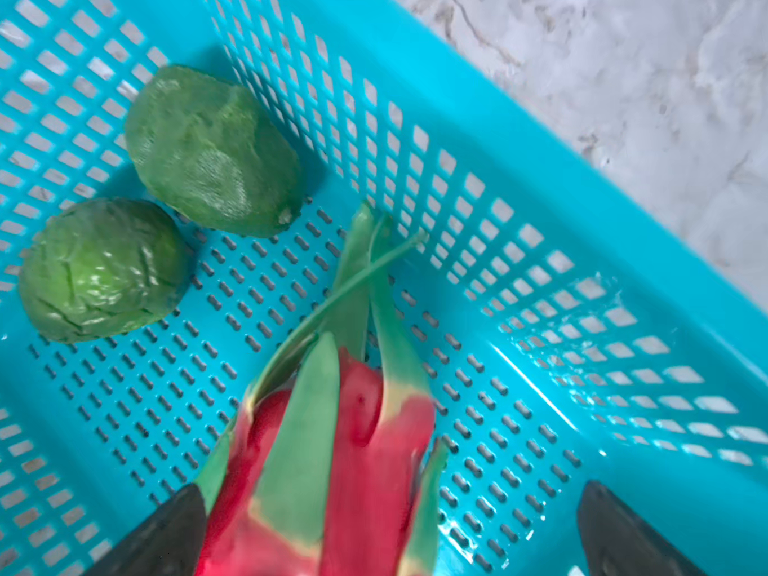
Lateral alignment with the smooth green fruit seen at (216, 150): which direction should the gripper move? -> Left
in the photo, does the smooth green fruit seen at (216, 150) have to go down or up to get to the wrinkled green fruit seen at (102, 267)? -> Down
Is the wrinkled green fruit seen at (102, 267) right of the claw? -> No
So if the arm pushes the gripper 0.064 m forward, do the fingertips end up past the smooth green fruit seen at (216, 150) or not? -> No
